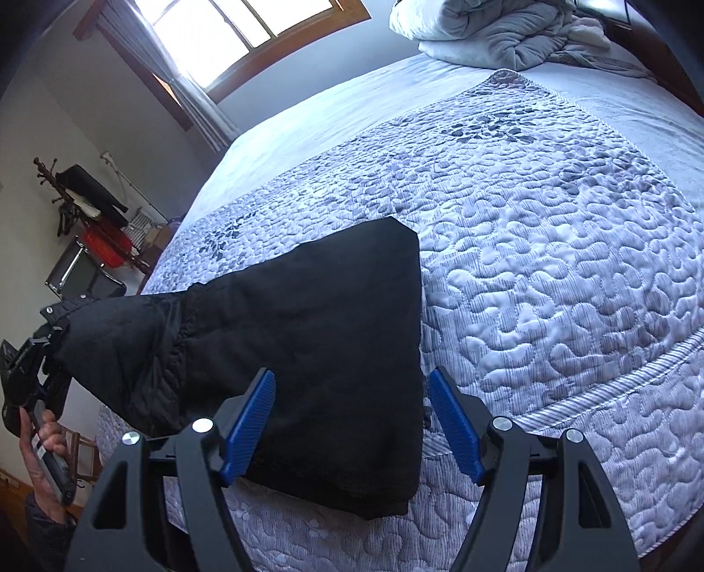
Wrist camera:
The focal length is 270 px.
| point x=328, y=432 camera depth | 0.165 m |
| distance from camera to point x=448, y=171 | 0.338 m |
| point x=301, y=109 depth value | 1.069 m |
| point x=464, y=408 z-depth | 0.085 m |
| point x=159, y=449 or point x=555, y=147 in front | point x=159, y=449 |
